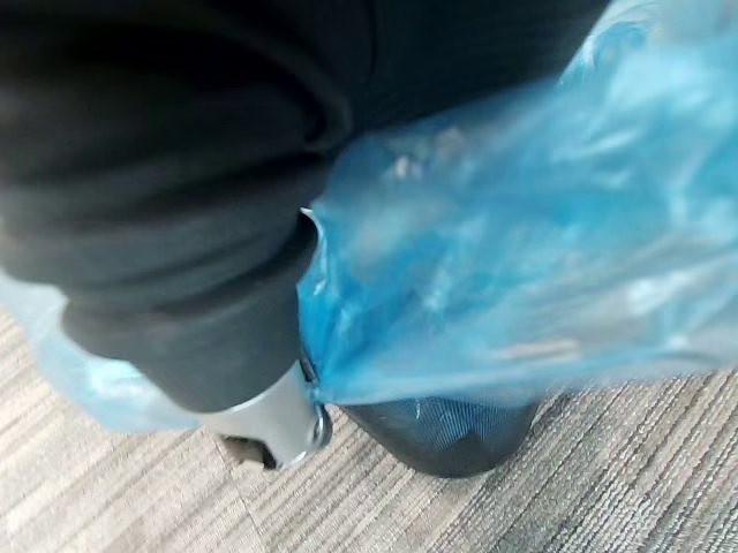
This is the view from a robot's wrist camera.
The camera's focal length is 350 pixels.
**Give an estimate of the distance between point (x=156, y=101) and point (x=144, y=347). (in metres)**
Looks like 0.060 metres.

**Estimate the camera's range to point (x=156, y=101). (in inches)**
Somewhere near 3.3 inches.

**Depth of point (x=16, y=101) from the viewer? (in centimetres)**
Looks like 7.9 centimetres.

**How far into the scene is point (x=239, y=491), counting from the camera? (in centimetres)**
Point (x=239, y=491) sits about 35.6 centimetres away.

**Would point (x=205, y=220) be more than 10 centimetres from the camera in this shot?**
No.

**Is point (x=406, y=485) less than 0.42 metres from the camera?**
Yes.

